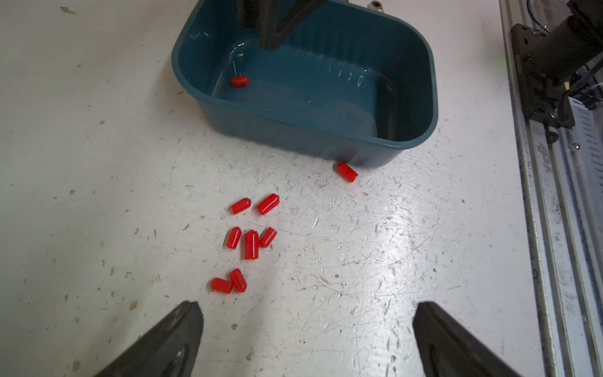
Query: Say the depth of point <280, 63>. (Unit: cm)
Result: Close to 28.9 cm.
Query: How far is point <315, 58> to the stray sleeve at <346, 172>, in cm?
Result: Close to 16.0 cm.
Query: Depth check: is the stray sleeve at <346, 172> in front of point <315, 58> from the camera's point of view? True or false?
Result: true
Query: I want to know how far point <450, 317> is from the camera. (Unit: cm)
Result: Approximately 8.1 cm.
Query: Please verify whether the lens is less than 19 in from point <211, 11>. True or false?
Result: true
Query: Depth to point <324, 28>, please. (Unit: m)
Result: It's 0.270 m away.
